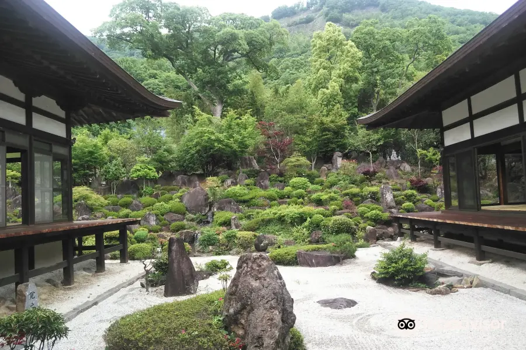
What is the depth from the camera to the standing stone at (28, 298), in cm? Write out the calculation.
Edges: (27, 282), (27, 309)
Real size parallel to the image plane ≈ 35.7 cm
Apparent size = 309 − 282 = 27 px
Focal length ≈ 360 px
Distance = focal length × real size ÷ apparent size = 360 × 35.7 ÷ 27 = 476.0 cm
